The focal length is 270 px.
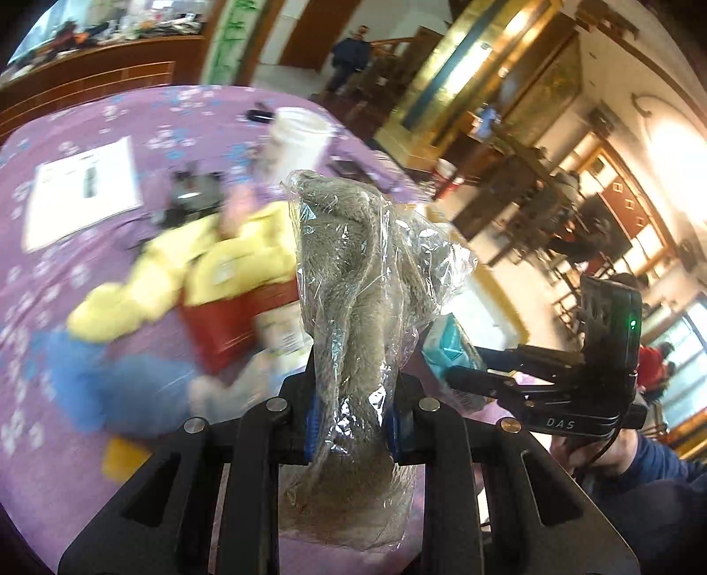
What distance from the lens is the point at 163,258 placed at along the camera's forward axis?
0.609ft

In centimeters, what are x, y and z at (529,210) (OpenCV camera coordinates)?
(215.5, -94.8, 265.8)

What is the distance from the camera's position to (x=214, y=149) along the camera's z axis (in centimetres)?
35.8

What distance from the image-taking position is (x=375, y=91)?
2840 mm

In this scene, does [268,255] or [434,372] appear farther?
[268,255]

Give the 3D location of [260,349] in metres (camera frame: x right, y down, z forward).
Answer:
(-0.078, 0.051, 0.222)

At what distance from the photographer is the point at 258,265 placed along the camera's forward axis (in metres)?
0.224

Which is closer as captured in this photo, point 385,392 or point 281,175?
point 385,392

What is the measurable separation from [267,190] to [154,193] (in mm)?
156

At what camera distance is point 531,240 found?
2.632m

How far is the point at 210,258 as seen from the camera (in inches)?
8.93

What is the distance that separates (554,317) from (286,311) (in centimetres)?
339.3

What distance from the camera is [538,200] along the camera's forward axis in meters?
2.443

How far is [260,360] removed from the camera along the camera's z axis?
205mm

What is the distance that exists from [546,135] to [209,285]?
5.260m

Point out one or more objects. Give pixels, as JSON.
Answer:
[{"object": "white paper sheet", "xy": [84, 191]}, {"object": "clear plastic bag", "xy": [353, 283]}]

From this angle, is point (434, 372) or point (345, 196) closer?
point (345, 196)

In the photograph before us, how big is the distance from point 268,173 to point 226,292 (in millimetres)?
215
